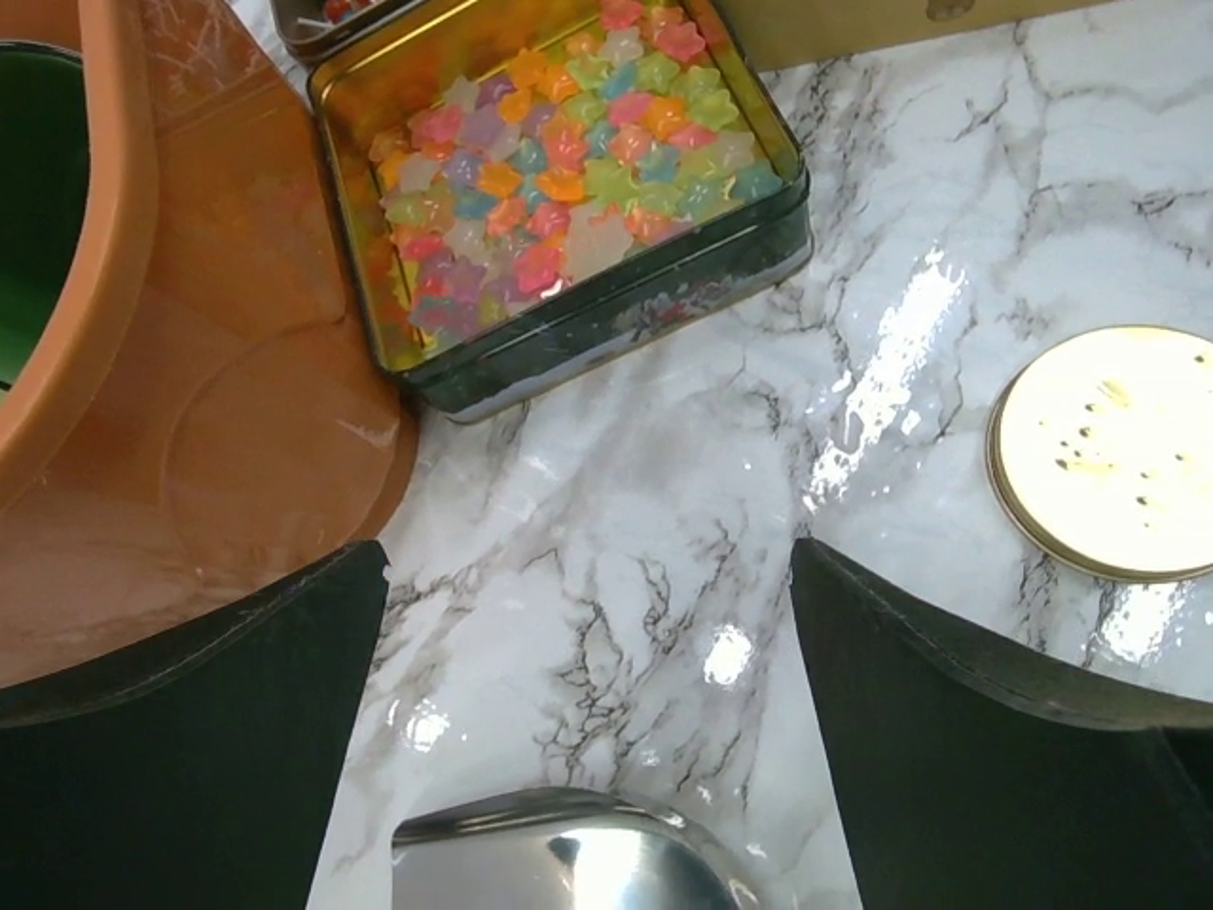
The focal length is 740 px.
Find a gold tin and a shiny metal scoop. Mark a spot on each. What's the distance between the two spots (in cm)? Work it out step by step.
Gold tin: at (1102, 431), depth ≈ 23.7 cm
Shiny metal scoop: at (554, 848), depth ≈ 25.8 cm
Gap in the image plane ≈ 23.0 cm
Depth gap = 25.8 − 23.7 = 2.1 cm
Distance = √(gap in the image plane² + depth gap²) = √(23.0² + 2.1²) = 23.1 cm
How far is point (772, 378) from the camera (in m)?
0.28
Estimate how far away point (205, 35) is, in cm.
24.2
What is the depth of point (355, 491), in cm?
27.9
